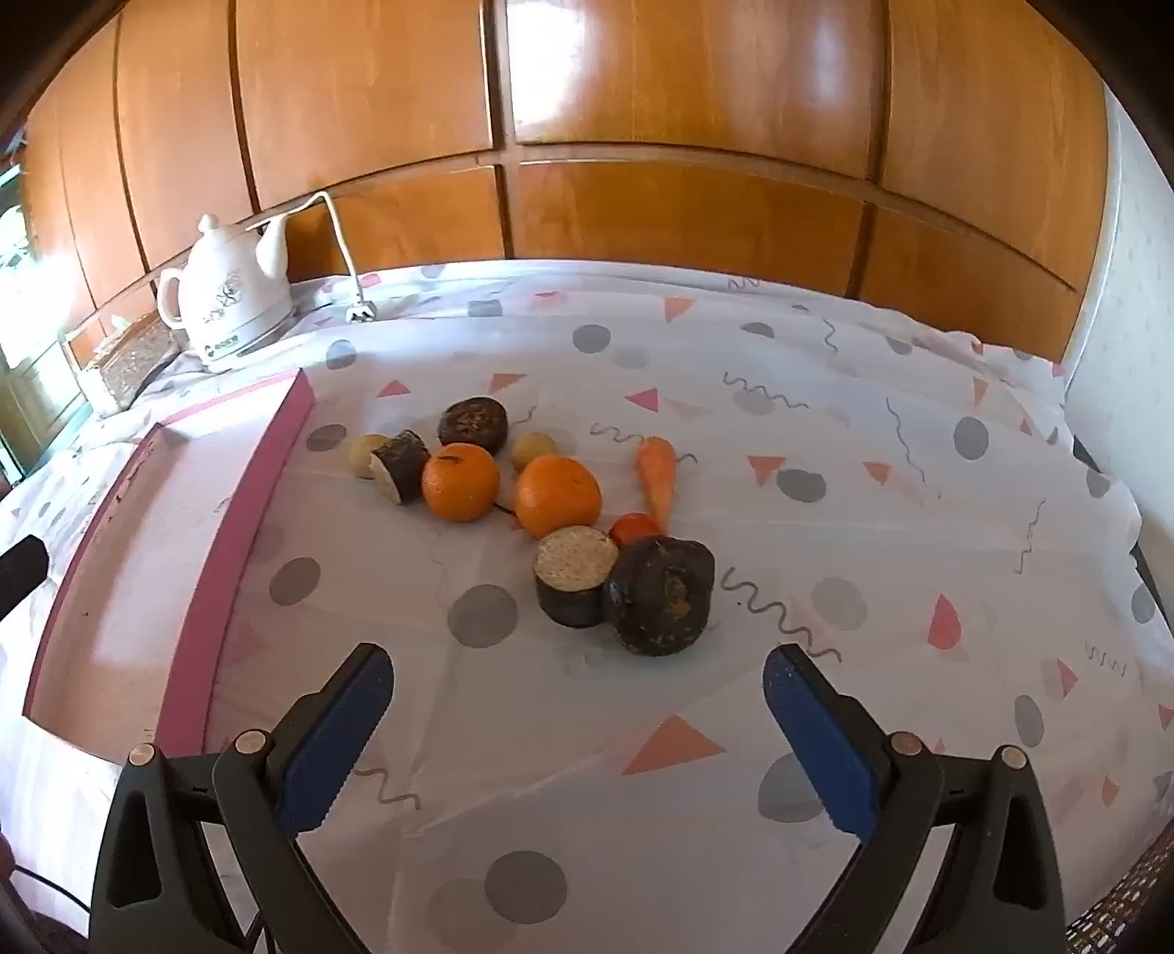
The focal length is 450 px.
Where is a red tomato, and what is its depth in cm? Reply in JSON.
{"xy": [637, 521], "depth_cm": 19.1}
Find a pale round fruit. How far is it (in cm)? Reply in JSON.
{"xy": [523, 445], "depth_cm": 23.5}
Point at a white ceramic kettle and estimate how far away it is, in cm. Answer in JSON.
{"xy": [234, 286], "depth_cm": 34.9}
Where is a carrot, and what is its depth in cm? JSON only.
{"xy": [654, 455], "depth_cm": 23.3}
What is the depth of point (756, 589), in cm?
19.1
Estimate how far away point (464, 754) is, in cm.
14.1
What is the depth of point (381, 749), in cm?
14.0
